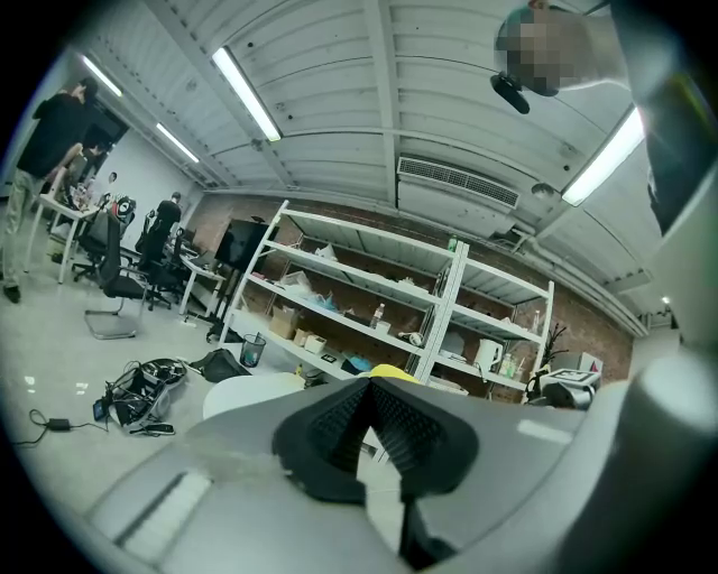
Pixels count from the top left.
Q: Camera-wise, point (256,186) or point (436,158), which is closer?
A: Point (436,158)
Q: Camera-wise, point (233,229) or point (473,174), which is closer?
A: Point (473,174)
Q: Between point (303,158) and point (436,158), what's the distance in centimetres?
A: Around 187 cm
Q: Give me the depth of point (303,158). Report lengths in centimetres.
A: Around 206 cm
